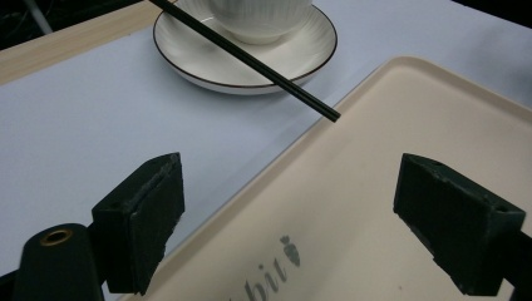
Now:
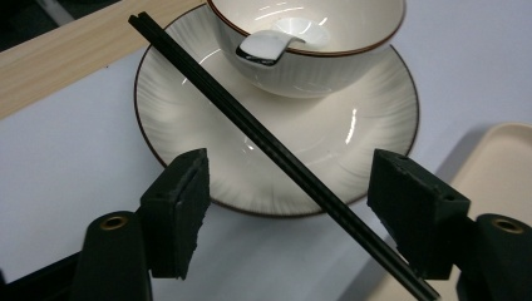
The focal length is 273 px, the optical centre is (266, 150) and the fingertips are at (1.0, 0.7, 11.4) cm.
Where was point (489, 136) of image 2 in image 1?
[387, 65]
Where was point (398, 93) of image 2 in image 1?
[326, 37]
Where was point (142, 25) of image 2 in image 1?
[156, 1]
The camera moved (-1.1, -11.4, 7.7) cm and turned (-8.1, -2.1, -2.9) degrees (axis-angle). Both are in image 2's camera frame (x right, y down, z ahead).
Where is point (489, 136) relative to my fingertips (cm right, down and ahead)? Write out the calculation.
Match in image 1: (387, 65)
Lens distortion: small
Corrected for the turn = (387, 65) rotated by (8.1, 2.1, 2.9) degrees = (412, 26)
Disparity in y = 26 - 136 = -110 px
Pixels from centre = 26 - 150 = -124 px
Depth = (focal length * move down - pixels from centre * move ahead) / disparity = (273 * (-11.4) - (-124) * 7.7) / (-110) = (-3112.2 - (-954.8)) / (-110) = -2157.4 / (-110) = 19.6 cm
Right of the camera: about 16.2 cm
Down from the camera: about -1.1 cm
From the fingertips = (right, down, depth) - fingertips = (16.2, -1.1, 19.6) - (1.0, 0.7, 11.4) = (15.2, -1.8, 8.2) cm
Between the fingers? no
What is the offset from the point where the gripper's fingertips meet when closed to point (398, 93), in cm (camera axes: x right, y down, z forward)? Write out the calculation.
Match in image 1: (326, 37)
Lens distortion: small
Corrected for the turn = (326, 37) rotated by (8.1, 2.1, 2.9) degrees = (349, -9)
Disparity in y = -9 - 93 = -102 px
Pixels from centre = -9 - 150 = -159 px
Depth = (focal length * move down - pixels from centre * move ahead) / disparity = (273 * (-11.4) - (-159) * 7.7) / (-102) = (-3112.2 - (-1224.3)) / (-102) = -1887.9 / (-102) = 18.5 cm
Right of the camera = (x - centre x) * depth / focal length = (398 - 266) * 18.5 / 273 = 8.9 cm
Down from the camera = (y - centre y) * depth / focal length = (93 - 150) * 18.5 / 273 = -3.9 cm
From the fingertips = (right, down, depth) - fingertips = (8.9, -3.9, 18.5) - (1.0, 0.7, 11.4) = (7.9, -4.6, 7.1) cm
Between the fingers? no
